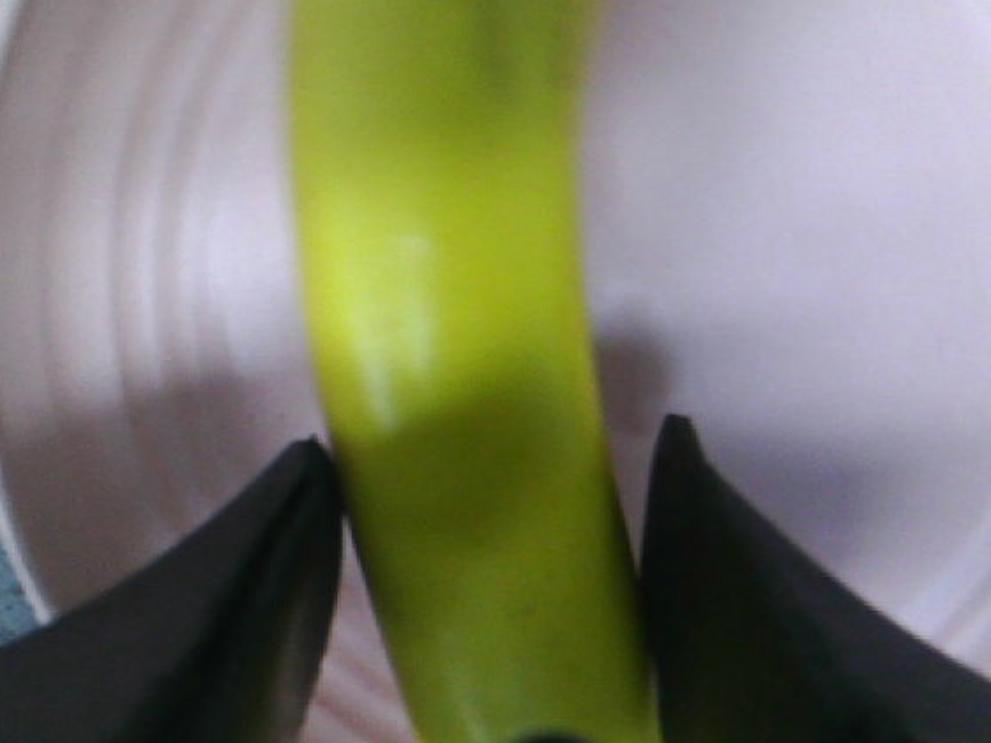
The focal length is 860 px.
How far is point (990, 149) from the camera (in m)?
0.142
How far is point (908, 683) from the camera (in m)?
0.071
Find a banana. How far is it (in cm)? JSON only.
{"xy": [437, 46], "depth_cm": 10.3}
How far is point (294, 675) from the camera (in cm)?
10.0
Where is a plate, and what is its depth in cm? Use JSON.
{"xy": [831, 152], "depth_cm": 14.1}
